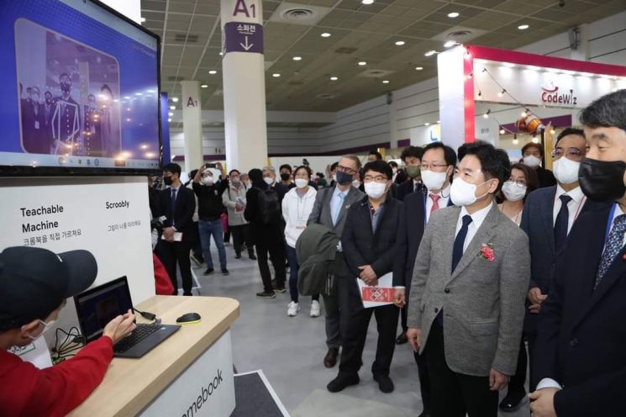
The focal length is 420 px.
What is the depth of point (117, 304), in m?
1.507
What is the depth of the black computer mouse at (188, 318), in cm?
171.2
